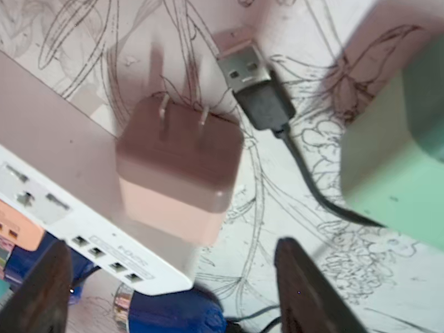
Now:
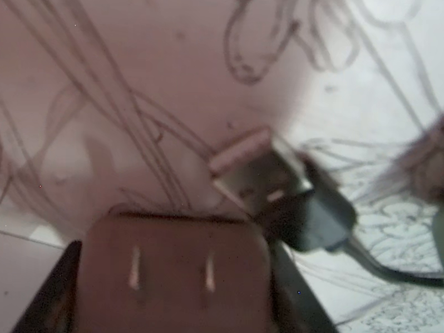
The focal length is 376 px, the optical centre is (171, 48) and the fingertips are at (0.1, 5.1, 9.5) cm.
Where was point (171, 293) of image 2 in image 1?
[180, 138]
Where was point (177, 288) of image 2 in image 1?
[184, 136]
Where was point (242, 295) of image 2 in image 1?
[220, 150]
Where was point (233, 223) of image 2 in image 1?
[227, 121]
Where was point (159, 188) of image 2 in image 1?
[185, 82]
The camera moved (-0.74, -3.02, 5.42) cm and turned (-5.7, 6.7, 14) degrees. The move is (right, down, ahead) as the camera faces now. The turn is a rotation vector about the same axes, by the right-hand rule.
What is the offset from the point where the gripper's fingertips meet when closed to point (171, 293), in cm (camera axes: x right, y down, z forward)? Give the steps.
Match in image 1: (180, 138)
Lens distortion: small
Without the rotation = (180, 138) rotated by (5.7, -6.7, -14) degrees = (153, 100)
Shift in y = 100 - 293 = -193 px
Pixels from centre = 100 - 48 = 52 px
Depth = (focal length * move down - pixels from centre * move ahead) / shift = (376 * (-3.02) - 52 * 5.42) / (-193) = (-1135.52 - 281.84) / (-193) = -1417.36 / (-193) = 7.3 cm
Right of the camera: about 0.0 cm
Down from the camera: about 4.5 cm
From the fingertips = (right, down, depth) - fingertips = (0.0, 4.5, 7.3) - (0.1, 5.1, 9.5) = (-0.1, -0.6, -2.2) cm
Would closing now pinch that exact spot? maybe
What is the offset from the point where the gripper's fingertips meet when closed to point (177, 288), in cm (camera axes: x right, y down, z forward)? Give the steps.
Match in image 1: (184, 136)
Lens distortion: small
Without the rotation = (184, 136) rotated by (5.7, -6.7, -14) degrees = (157, 97)
Shift in y = 97 - 288 = -191 px
Pixels from centre = 97 - 48 = 49 px
Depth = (focal length * move down - pixels from centre * move ahead) / shift = (376 * (-3.02) - 49 * 5.42) / (-191) = (-1135.52 - 265.58) / (-191) = -1401.1 / (-191) = 7.3 cm
Right of the camera: about 0.1 cm
Down from the camera: about 4.4 cm
From the fingertips = (right, down, depth) - fingertips = (0.1, 4.4, 7.3) - (0.1, 5.1, 9.5) = (0.0, -0.7, -2.2) cm
Would closing now pinch that exact spot? maybe
